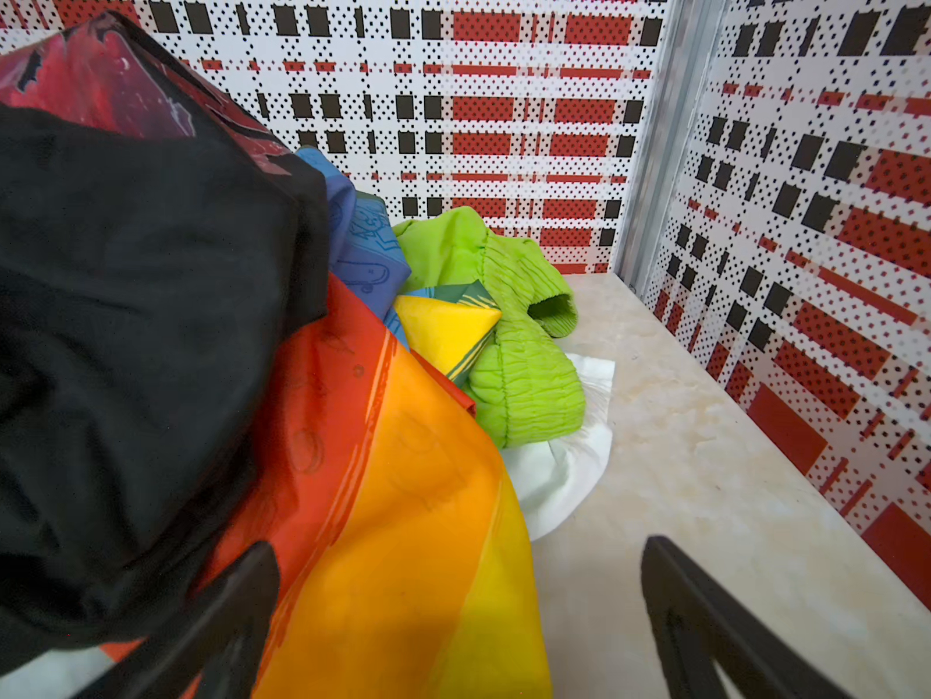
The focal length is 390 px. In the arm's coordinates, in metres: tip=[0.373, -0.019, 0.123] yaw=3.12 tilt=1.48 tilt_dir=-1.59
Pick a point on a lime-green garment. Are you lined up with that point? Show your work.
Lime-green garment: pixel (522, 374)
Spot straight below the gripper: (455, 683)
Offset right in the image ≈ 0.035 m
Offset up in the image ≈ 0.121 m
Image right, in the arm's axes = (cos(yaw), sin(yaw)) = (cos(3.12), sin(3.12)) = (-1.000, 0.022)
Image up, in the arm's axes = (-sin(yaw), cos(yaw)) = (-0.022, -1.000)
Move = offset right × image right + offset up × image up = 0.035 × (-1.000, 0.022) + 0.121 × (-0.022, -1.000) = (-0.038, -0.120) m
New position = tip + move = (0.373, -0.019) + (-0.038, -0.120) = (0.335, -0.139) m
Distance to move = √((-0.038)² + (-0.120)²) = 0.126 m
Lined up (within 0.02 m)? 0.126 ≥ 0.02, so no
